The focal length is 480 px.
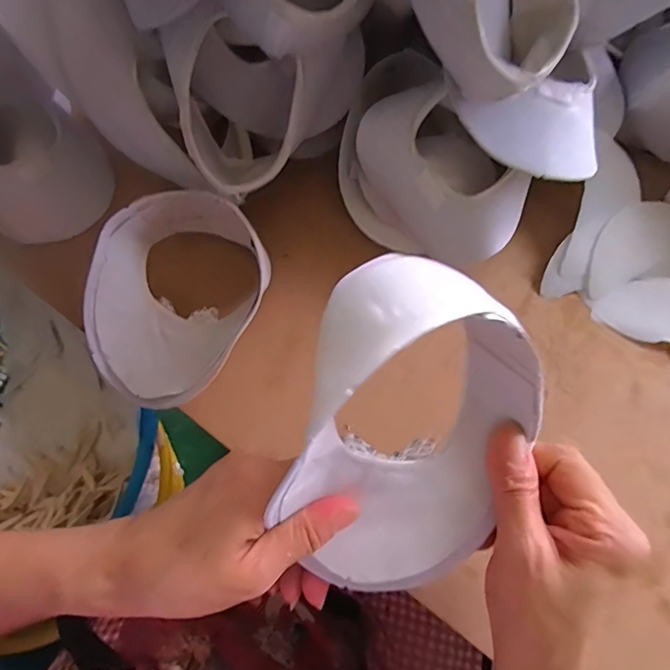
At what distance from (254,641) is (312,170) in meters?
0.388

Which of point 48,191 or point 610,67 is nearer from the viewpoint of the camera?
point 610,67

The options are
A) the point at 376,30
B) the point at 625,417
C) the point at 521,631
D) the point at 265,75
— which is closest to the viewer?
the point at 521,631

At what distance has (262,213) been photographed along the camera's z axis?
396 mm

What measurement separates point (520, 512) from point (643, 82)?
337mm

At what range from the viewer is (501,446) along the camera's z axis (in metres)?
0.236

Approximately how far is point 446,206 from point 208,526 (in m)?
0.250

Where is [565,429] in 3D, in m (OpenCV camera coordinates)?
(0.160, 0.065, 0.335)

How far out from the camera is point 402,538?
0.236 meters

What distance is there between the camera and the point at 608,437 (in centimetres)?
32.7

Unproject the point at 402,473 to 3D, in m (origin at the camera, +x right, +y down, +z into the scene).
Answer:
(0.033, 0.068, 0.237)

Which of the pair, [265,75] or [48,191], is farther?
[48,191]

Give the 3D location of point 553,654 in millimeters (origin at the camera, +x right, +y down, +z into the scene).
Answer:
(92, 134, 203)

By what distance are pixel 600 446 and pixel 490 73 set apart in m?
0.246

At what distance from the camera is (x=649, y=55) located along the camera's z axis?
36.6cm

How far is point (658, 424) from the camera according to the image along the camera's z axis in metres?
0.324

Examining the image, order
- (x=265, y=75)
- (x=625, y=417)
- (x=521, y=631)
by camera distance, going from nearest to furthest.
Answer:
(x=521, y=631) < (x=625, y=417) < (x=265, y=75)

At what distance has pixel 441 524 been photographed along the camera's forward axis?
0.236m

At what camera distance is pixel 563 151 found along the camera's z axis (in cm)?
30.8

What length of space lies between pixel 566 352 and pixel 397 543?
7.82 inches

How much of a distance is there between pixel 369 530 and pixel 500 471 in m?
0.070

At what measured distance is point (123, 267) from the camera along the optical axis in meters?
0.338
